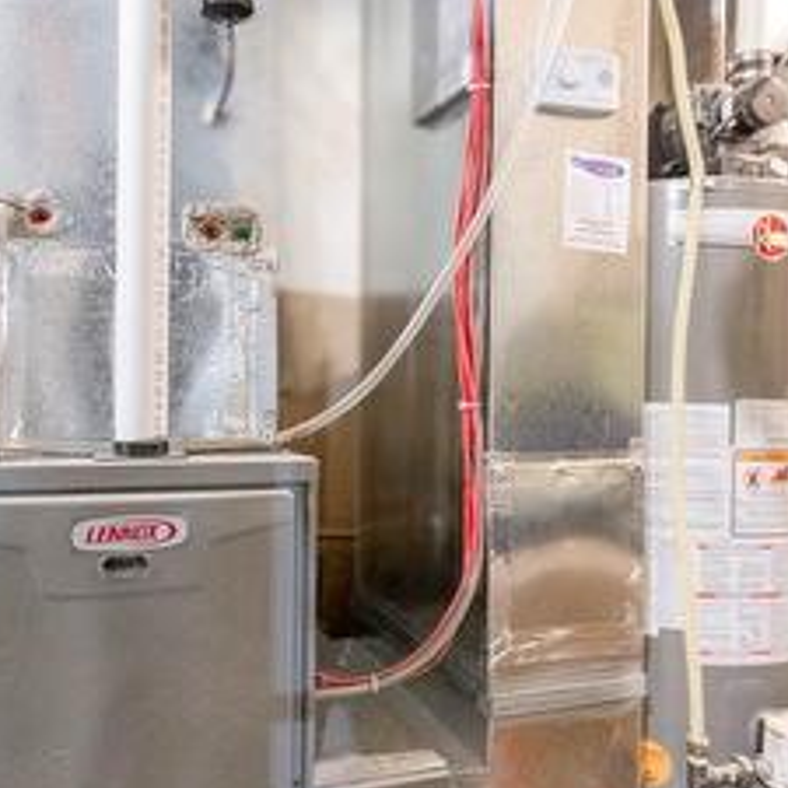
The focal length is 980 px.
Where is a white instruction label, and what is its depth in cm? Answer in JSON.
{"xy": [740, 527], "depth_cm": 177.5}
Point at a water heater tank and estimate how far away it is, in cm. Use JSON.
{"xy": [737, 530], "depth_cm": 177.4}
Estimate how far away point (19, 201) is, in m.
1.489
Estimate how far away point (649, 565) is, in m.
1.792
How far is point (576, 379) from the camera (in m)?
1.716
